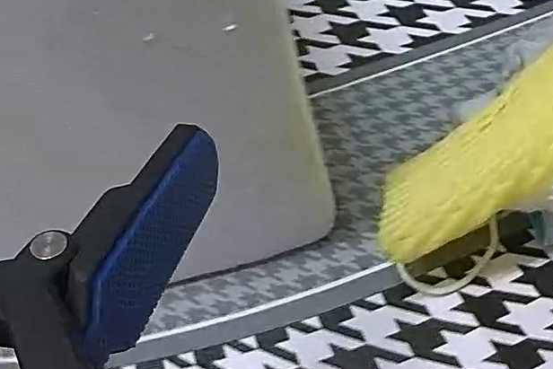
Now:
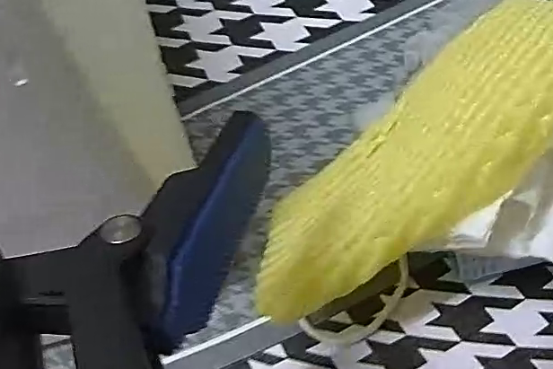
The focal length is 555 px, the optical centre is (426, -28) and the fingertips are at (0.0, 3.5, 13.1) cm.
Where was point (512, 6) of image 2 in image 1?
out of view
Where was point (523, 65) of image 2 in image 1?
out of view
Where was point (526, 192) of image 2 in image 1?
out of view
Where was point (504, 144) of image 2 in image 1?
out of view
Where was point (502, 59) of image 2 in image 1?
out of view
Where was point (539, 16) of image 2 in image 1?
out of view
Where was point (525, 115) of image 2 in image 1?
out of view
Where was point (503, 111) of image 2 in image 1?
out of view
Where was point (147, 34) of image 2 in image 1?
[282, 22]
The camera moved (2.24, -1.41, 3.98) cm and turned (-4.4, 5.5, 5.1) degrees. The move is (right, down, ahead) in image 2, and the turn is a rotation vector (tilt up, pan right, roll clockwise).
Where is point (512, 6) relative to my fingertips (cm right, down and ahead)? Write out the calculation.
Same point in image 1: out of view, so can't triangulate
Estimated depth ≈ 15.4 cm
Right of the camera = (x - centre x) · depth / focal length = (512 - 426) · 15.4 / 555 = 2.4 cm
Down from the camera = (y - centre y) · depth / focal length = (6 - (-28)) · 15.4 / 555 = 0.9 cm
From the fingertips = (right, down, depth) - fingertips = (2.4, 0.9, 15.4) - (0.0, 3.5, 13.1) = (2.4, -2.6, 2.3) cm
Between the fingers? no
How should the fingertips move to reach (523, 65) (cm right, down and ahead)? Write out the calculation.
Same point in image 1: out of view, so can't triangulate
Estimated depth ≈ 13.4 cm
Right of the camera = (x - centre x) · depth / focal length = (523 - 426) · 13.4 / 555 = 2.3 cm
Down from the camera = (y - centre y) · depth / focal length = (65 - (-28)) · 13.4 / 555 = 2.2 cm
From the fingertips = (right, down, depth) - fingertips = (2.3, 2.2, 13.4) - (0.0, 3.5, 13.1) = (2.3, -1.3, 0.3) cm
Between the fingers? maybe
